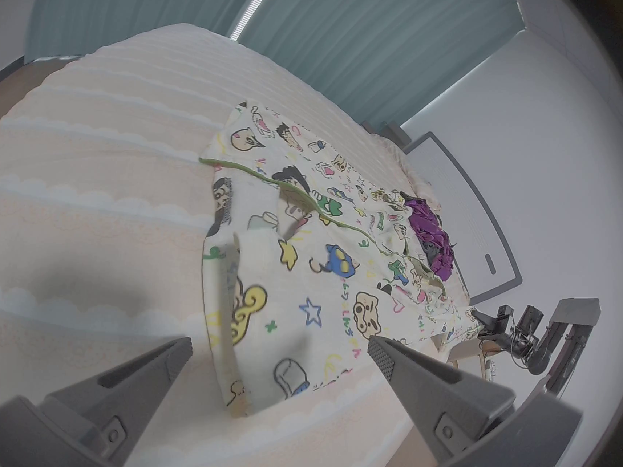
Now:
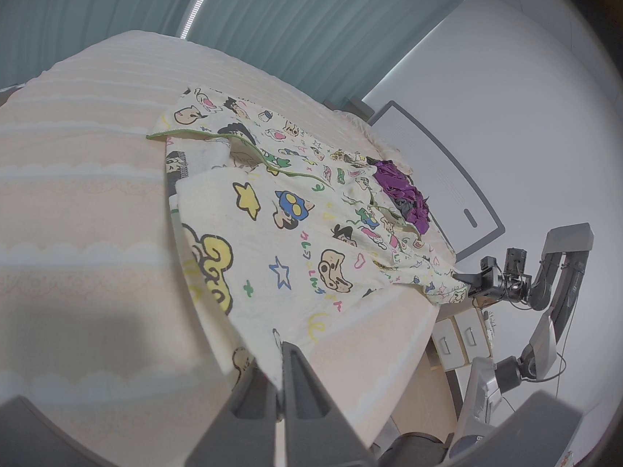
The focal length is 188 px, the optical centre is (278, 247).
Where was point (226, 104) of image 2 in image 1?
[279, 129]
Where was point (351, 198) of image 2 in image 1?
[389, 248]
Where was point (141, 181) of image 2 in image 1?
[196, 232]
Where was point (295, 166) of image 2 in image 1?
[345, 217]
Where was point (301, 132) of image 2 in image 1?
[348, 167]
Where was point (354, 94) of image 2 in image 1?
[394, 119]
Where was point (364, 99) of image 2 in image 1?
[402, 126]
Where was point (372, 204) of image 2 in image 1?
[406, 253]
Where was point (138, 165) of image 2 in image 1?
[192, 208]
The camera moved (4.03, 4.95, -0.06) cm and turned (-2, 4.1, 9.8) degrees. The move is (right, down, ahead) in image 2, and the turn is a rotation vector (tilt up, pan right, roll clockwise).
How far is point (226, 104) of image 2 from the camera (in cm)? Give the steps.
Same point in image 1: (279, 129)
Lens distortion: too large to triangulate
Depth ≈ 25.8 cm
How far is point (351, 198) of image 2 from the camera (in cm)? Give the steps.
Same point in image 1: (389, 248)
Lens distortion: too large to triangulate
Depth ≈ 31.9 cm
